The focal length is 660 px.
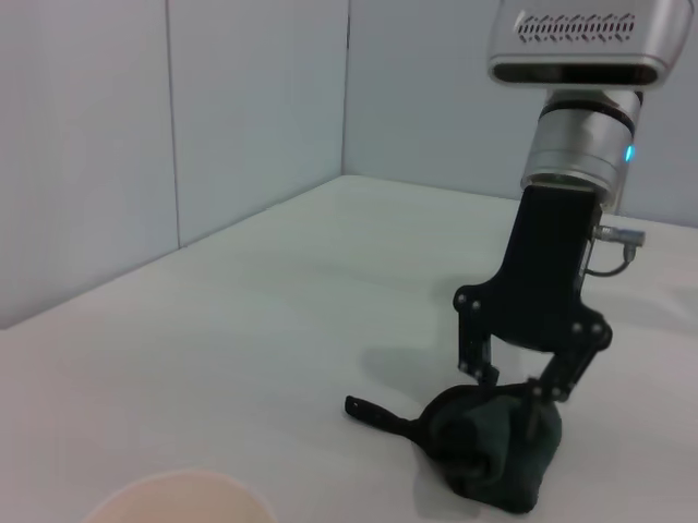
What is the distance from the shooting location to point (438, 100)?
909mm

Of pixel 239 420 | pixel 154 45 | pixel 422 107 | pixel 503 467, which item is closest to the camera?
pixel 503 467

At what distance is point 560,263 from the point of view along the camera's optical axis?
0.357 m

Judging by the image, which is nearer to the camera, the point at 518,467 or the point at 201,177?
the point at 518,467

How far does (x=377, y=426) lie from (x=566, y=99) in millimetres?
225

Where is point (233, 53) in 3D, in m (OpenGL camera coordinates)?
(-0.113, 0.221, -0.698)

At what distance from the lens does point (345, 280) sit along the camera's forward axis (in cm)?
62.8

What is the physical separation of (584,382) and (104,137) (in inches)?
16.83

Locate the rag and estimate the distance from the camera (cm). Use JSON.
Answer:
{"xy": [491, 451], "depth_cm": 34.9}

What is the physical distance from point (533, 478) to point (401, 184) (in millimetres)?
645

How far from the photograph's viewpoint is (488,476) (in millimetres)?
347

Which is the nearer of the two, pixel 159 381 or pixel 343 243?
pixel 159 381

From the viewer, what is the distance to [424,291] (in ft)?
2.016

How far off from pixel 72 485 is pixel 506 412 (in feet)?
0.780

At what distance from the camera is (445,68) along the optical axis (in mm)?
892

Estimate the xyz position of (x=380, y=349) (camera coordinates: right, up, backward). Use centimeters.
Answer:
(2.9, -6.5, -50.9)

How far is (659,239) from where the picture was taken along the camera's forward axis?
2.610ft

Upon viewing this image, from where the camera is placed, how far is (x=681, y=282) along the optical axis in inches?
26.38
